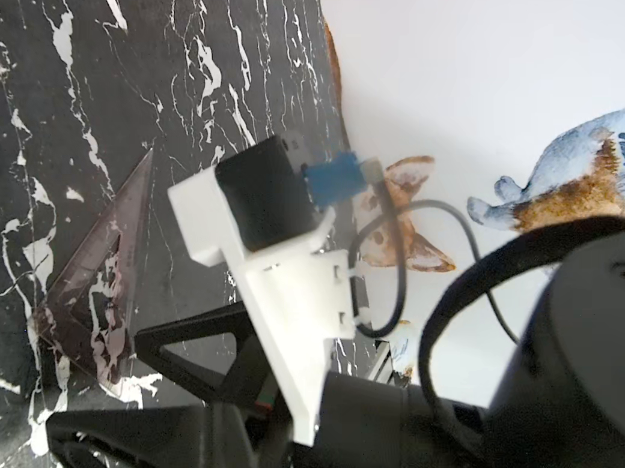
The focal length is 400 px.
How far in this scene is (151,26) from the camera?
0.24 m

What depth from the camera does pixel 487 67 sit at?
1.692 ft

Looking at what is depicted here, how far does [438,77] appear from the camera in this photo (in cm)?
53.3

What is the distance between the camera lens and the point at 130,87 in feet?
0.73

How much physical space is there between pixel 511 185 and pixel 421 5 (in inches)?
8.94

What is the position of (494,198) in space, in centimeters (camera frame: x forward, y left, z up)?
(55.4, -20.9, 4.3)

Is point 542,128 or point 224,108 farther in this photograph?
point 542,128

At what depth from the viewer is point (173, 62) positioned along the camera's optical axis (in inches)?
10.17

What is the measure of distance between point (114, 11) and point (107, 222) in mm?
121

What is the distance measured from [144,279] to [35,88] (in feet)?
0.38

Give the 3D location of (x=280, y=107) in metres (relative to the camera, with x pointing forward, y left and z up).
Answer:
(0.396, 0.034, 0.119)

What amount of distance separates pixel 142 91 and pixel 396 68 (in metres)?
0.39

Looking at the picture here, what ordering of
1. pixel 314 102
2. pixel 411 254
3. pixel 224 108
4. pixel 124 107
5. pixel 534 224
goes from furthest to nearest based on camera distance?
pixel 411 254
pixel 534 224
pixel 314 102
pixel 224 108
pixel 124 107

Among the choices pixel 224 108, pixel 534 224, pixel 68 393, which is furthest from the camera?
pixel 534 224

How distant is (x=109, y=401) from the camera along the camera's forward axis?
20.4 centimetres

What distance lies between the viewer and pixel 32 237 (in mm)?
166

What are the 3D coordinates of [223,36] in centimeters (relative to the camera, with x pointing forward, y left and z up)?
(31.5, 7.3, 15.4)

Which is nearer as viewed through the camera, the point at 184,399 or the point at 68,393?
the point at 68,393

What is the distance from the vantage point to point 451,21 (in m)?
0.51

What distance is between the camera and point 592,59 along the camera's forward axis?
48.8 cm

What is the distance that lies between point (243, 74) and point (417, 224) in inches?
13.36

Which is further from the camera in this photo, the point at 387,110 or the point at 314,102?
the point at 387,110

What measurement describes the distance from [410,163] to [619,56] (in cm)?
21.6
